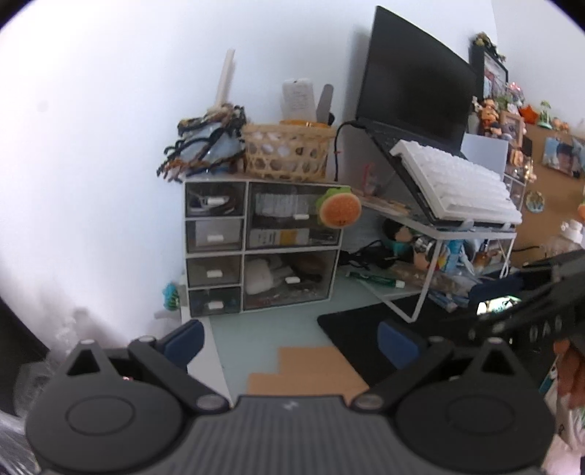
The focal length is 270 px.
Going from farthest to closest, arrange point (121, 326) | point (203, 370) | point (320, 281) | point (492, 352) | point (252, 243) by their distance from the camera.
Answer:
point (121, 326), point (320, 281), point (252, 243), point (203, 370), point (492, 352)

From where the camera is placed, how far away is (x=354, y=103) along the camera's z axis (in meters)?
0.47

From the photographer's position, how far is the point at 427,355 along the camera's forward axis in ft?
0.26

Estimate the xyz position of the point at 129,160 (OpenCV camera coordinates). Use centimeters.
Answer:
(-26.7, -16.1, 37.1)

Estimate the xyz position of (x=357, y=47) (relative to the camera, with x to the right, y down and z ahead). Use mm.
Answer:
(138, -439, 424)

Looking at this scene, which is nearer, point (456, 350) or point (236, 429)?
point (236, 429)

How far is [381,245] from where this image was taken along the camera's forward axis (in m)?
0.64

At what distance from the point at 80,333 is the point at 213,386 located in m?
0.41

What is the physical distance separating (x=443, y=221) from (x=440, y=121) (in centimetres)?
33.7

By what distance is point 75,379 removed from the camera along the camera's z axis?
0.177 ft

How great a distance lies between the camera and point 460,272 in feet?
1.90

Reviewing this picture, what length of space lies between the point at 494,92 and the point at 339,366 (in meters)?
0.93

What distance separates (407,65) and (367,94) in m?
0.12

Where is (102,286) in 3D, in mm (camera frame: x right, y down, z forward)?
(-364, 55, 430)

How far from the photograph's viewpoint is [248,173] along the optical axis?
0.34m

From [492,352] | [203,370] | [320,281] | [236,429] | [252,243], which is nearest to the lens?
[236,429]

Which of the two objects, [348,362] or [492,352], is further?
[348,362]

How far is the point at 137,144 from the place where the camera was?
36.5cm

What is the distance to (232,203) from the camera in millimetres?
318

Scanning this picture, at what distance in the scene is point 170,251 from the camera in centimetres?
45.9

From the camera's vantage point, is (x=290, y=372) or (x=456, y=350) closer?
(x=456, y=350)

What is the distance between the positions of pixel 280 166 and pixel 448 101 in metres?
0.49

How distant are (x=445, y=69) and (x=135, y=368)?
70.6 cm
